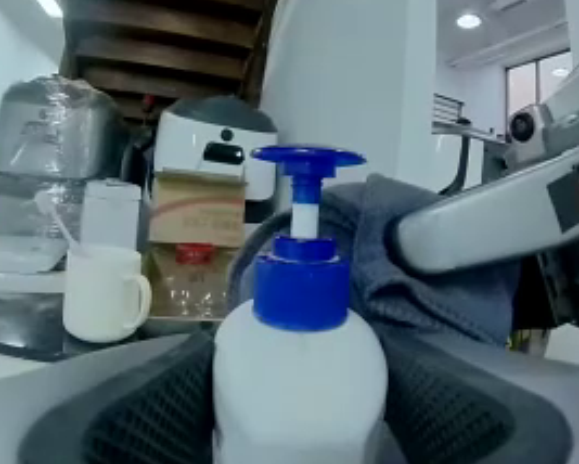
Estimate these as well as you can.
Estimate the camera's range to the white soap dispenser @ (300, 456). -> 8.1 centimeters
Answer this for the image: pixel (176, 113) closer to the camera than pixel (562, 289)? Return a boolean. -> False
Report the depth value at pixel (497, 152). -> 112.5 centimeters
